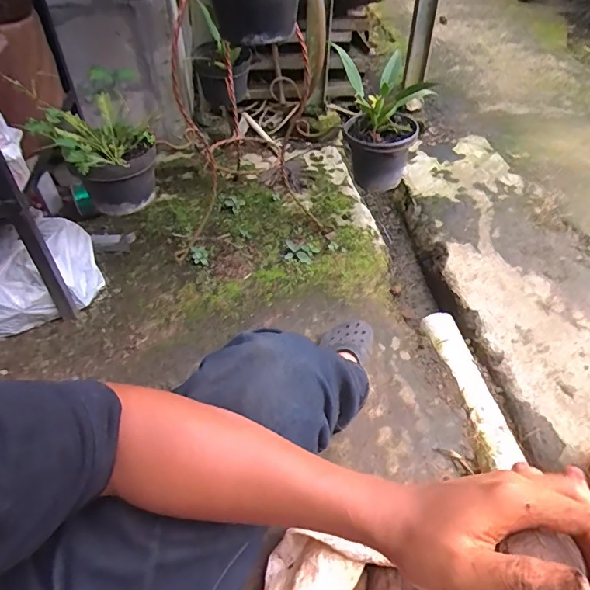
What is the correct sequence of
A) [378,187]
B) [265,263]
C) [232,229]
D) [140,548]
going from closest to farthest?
[140,548], [378,187], [265,263], [232,229]

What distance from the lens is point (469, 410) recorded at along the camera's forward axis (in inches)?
36.94

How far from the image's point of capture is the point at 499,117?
1851 millimetres

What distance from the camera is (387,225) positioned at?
1.486 m

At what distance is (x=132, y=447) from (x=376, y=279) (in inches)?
37.23

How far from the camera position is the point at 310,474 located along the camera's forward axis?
0.333 meters

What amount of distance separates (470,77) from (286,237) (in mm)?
1442

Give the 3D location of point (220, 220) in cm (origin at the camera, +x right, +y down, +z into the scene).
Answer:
(-22.5, -22.8, 138.7)

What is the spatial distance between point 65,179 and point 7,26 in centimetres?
60.5

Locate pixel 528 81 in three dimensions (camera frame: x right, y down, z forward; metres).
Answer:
(1.068, -0.976, 2.089)

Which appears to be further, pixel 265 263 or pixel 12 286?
pixel 265 263

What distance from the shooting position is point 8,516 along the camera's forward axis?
0.255m

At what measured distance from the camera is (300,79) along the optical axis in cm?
173.4

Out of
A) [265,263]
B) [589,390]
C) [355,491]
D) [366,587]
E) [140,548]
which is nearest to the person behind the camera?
[355,491]

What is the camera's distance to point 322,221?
135.7cm

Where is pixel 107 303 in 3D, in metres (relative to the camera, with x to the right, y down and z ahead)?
(-0.463, 0.022, 1.126)

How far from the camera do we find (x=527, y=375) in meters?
0.969

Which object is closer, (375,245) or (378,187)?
(378,187)

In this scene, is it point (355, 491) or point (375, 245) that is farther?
point (375, 245)

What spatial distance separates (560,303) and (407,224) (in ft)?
1.636

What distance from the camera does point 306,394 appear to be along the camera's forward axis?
1.401 ft

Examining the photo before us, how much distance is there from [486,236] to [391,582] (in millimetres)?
958

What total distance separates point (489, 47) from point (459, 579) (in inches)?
107.22
